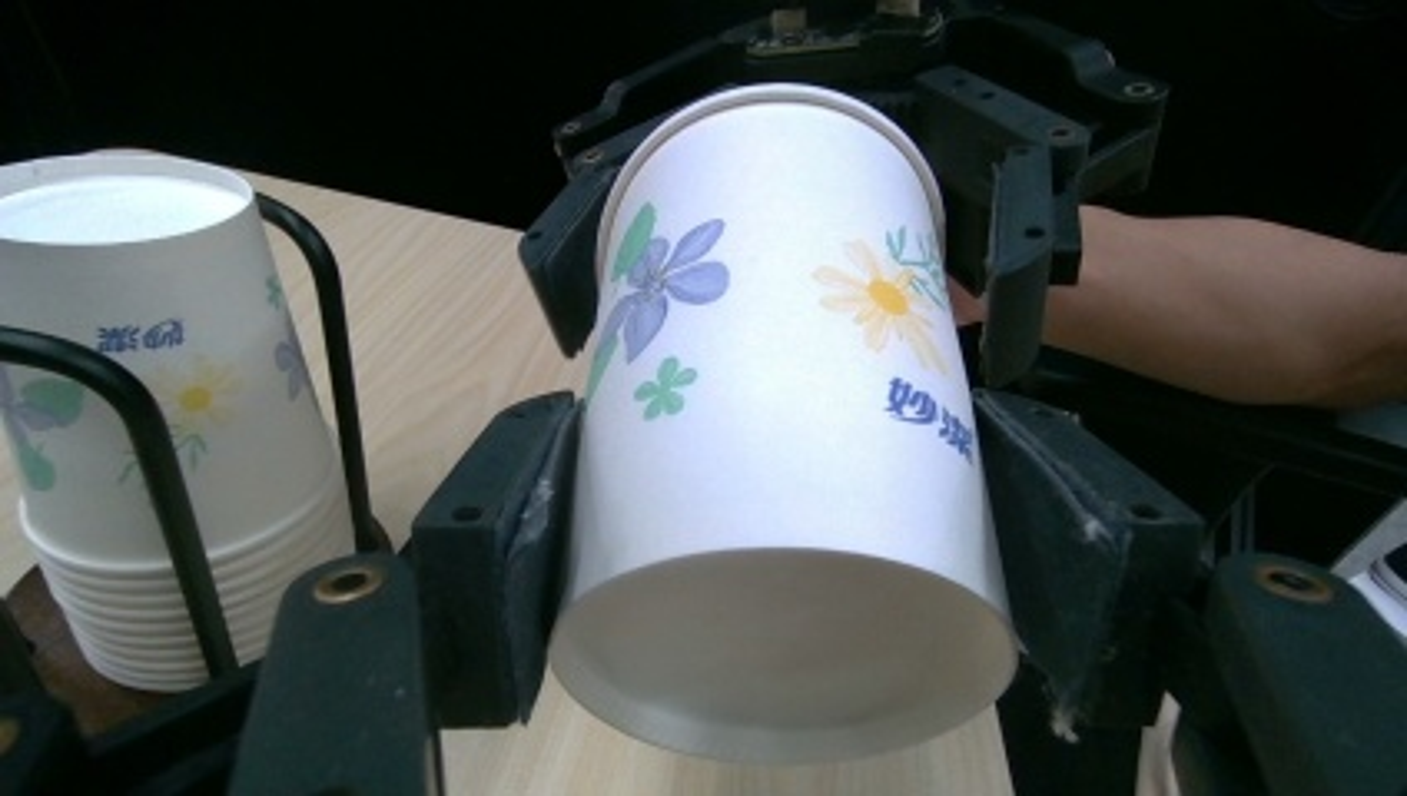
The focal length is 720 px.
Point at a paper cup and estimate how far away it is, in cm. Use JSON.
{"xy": [784, 631], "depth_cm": 7.4}
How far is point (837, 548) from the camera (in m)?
0.06
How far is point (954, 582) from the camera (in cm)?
6.7
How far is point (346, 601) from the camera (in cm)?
6.2
